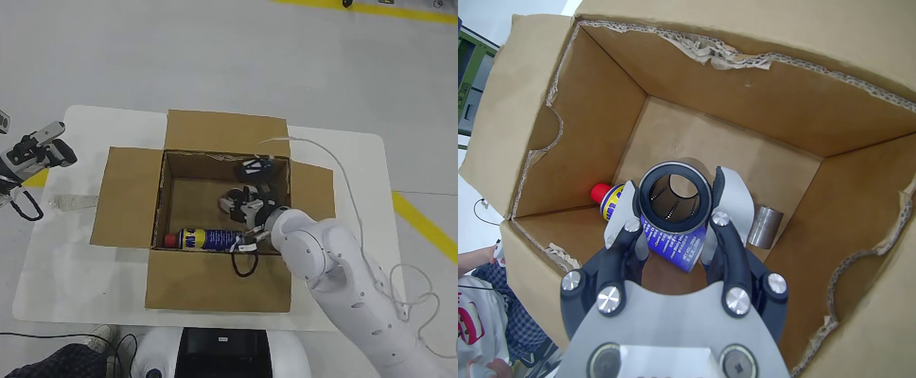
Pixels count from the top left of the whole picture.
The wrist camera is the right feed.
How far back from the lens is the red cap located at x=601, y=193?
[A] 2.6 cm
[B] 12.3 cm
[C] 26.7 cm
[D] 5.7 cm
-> C
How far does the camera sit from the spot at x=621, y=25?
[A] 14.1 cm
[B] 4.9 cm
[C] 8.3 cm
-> A
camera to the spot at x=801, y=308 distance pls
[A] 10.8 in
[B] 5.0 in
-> B
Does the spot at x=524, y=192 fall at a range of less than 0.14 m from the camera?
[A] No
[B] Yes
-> A
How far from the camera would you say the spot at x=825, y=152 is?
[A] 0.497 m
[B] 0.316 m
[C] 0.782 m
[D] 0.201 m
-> D
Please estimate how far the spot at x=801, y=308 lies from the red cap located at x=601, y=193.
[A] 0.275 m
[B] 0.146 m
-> A
